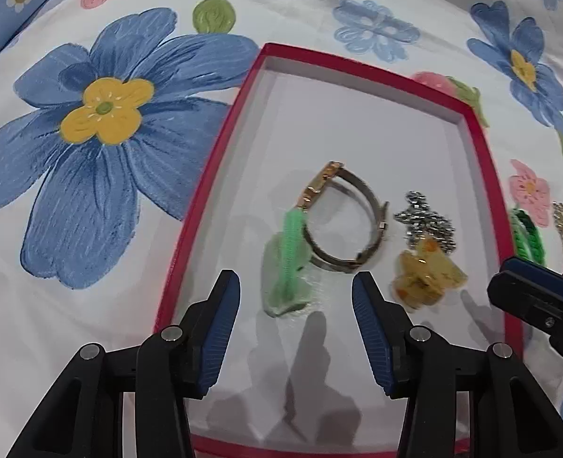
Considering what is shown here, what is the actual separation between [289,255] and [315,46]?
23.3cm

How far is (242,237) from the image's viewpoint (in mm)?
169

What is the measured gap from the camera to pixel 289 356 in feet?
0.472

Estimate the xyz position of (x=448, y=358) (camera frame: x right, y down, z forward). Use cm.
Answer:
(4.5, 3.7, 6.5)

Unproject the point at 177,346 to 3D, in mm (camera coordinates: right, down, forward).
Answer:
(-30, 34, 76)

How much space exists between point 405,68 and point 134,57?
11.19 inches

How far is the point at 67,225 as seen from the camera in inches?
5.94

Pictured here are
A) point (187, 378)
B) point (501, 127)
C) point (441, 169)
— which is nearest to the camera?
point (187, 378)

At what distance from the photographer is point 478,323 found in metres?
0.161

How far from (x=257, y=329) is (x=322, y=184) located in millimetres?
89

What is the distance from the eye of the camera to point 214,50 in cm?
22.4

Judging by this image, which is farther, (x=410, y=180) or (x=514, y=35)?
(x=514, y=35)

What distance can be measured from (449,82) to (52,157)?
1.310ft

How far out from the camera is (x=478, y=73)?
0.278m

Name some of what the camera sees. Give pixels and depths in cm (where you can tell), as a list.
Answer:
- watch (347,220): 18.4 cm
- green hair tie (286,267)
- red-rimmed tray (210,182): 16.3 cm

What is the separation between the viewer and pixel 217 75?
214 mm

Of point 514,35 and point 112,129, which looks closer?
point 112,129

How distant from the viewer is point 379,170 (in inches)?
8.01
